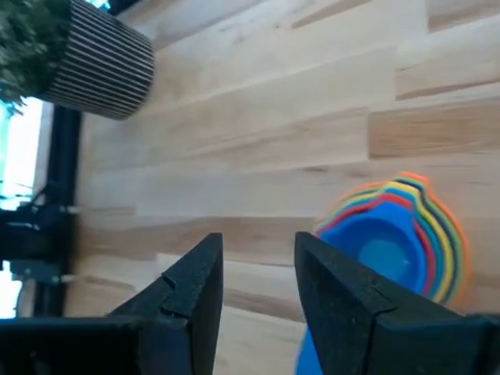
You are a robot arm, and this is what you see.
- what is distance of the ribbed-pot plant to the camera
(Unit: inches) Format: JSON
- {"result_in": 13.9}
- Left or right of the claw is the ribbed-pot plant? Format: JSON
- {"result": "left"}
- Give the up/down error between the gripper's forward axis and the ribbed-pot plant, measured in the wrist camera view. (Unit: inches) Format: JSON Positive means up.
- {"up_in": 2.7}
